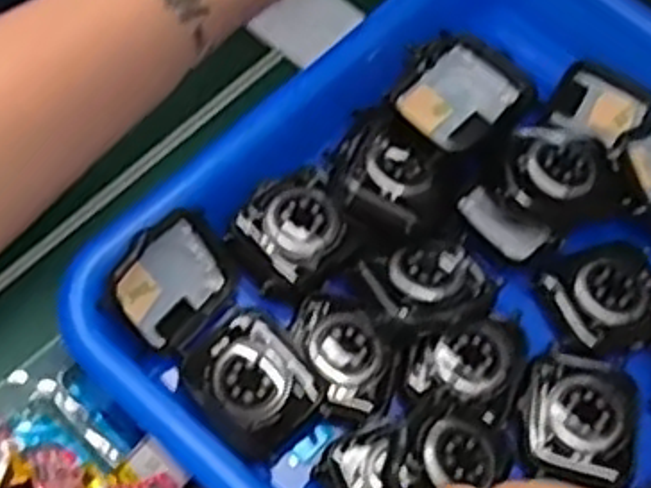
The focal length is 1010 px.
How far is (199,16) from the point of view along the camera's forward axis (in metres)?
0.32

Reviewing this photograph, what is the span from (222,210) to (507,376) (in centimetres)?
10.7

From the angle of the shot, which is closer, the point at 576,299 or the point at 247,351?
the point at 247,351

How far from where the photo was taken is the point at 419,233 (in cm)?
33.7

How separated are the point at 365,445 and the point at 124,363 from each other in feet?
0.26

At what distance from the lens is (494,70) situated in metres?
0.37

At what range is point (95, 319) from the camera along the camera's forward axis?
1.006 feet

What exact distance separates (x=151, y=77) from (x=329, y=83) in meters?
0.07

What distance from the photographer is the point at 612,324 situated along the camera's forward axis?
13.59 inches

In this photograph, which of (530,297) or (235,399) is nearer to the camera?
(235,399)

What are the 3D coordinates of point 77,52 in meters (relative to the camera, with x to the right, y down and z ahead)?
(-0.076, -0.059, 0.303)

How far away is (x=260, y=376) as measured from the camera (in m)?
0.31

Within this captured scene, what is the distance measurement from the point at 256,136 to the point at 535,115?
111 millimetres

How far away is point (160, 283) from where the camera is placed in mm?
325

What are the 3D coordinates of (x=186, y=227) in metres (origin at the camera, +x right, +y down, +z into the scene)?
(-0.045, -0.005, 0.327)

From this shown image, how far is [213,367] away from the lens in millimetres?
313

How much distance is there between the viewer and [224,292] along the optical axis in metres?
0.34

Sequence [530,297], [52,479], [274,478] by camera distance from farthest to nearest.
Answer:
[530,297]
[274,478]
[52,479]

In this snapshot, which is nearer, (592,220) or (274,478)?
(274,478)

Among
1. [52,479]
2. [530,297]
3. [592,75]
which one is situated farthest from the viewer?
[592,75]

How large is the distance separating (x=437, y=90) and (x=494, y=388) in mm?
110

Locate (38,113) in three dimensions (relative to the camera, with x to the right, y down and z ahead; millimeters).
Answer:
(-86, -39, 296)

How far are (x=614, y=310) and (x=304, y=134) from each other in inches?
4.70
